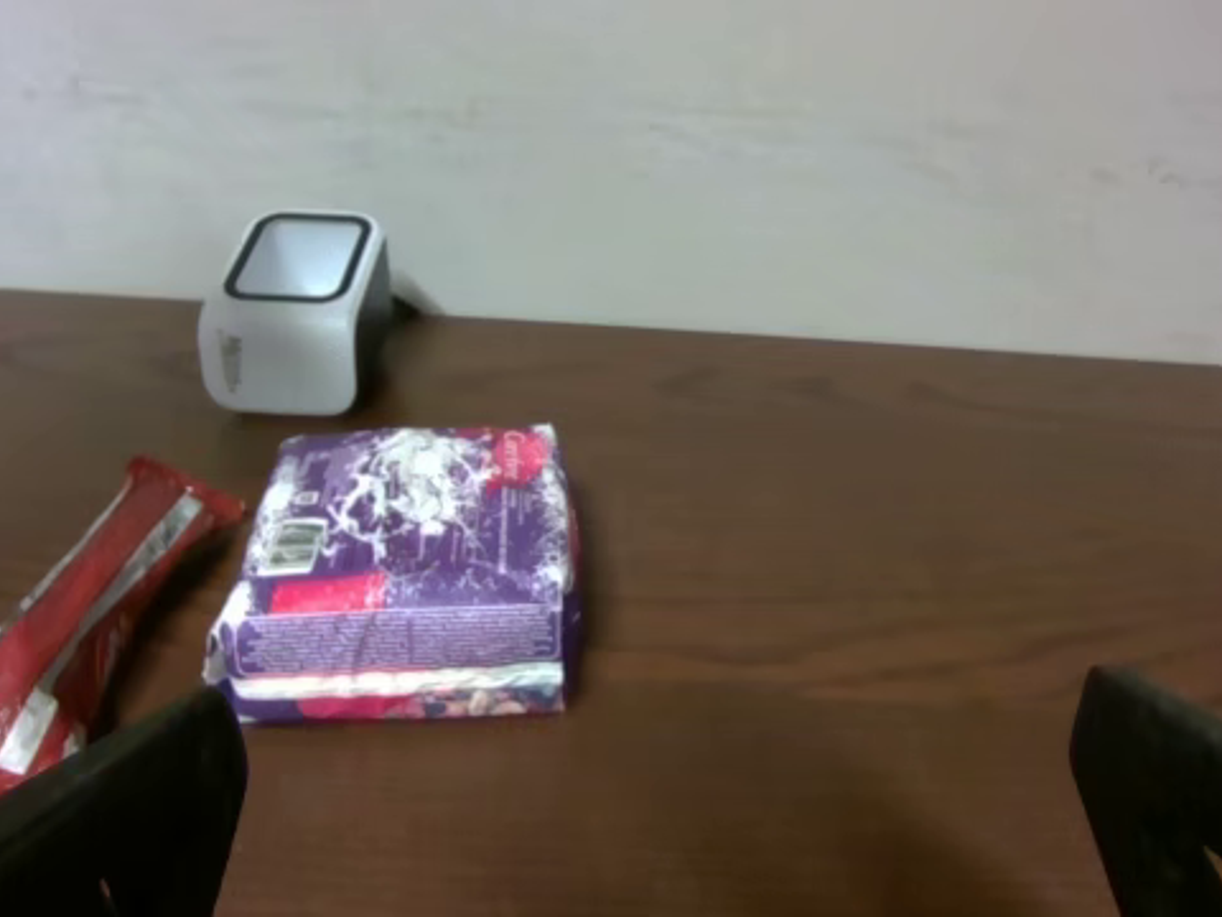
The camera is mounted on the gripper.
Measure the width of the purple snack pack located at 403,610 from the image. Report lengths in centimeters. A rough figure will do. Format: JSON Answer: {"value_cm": 11}
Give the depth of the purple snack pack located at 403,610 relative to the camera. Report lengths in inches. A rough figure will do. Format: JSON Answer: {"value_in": 11}
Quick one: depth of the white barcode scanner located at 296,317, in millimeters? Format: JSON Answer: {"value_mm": 452}
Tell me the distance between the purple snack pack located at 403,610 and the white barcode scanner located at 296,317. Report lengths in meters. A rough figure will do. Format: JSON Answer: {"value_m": 0.25}
